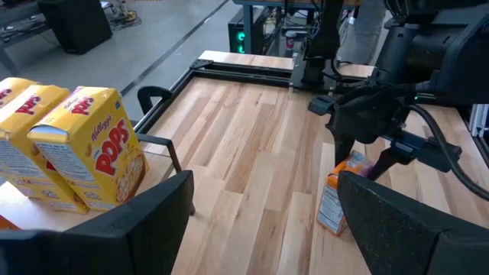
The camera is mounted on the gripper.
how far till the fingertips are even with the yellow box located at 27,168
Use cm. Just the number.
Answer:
10.6
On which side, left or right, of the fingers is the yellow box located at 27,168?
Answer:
left
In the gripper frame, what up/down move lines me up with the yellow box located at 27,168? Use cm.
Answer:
4.7 down
